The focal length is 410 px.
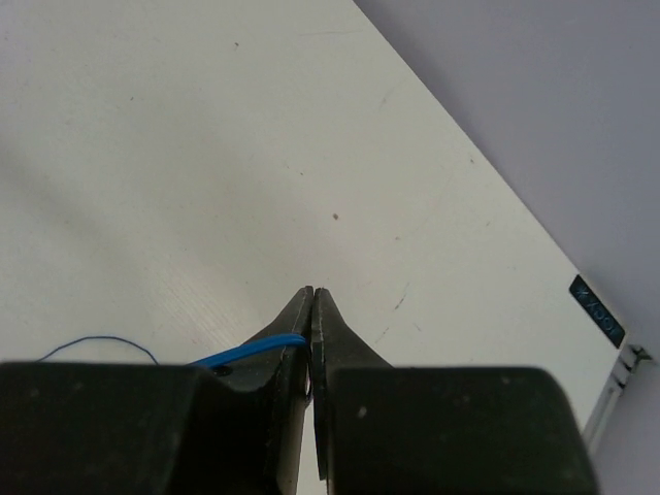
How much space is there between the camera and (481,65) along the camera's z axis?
444mm

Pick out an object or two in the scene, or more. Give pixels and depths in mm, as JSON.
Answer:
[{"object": "metal rail", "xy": [619, 366], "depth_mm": 534}]

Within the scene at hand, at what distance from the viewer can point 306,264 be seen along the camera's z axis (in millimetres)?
394

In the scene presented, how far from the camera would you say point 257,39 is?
0.43 meters

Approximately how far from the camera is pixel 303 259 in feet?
1.29

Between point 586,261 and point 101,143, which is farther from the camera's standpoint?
point 586,261

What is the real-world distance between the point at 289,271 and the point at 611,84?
1.139 ft

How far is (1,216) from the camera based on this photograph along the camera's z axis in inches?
12.24

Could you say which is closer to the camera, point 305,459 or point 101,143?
point 305,459

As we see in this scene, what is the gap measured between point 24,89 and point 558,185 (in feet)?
1.80

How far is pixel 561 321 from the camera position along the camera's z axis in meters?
0.50

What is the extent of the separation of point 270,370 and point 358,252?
1.134ft

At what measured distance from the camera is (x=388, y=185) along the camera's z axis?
44.7 centimetres

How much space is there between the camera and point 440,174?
1.564 ft

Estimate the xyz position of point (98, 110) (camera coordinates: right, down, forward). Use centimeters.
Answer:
(-20.5, -12.6, 35.4)

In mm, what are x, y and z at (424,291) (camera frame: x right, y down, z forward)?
(101, 41, 435)

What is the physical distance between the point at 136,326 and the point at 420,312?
0.27 m

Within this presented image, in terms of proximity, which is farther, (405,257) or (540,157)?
(540,157)
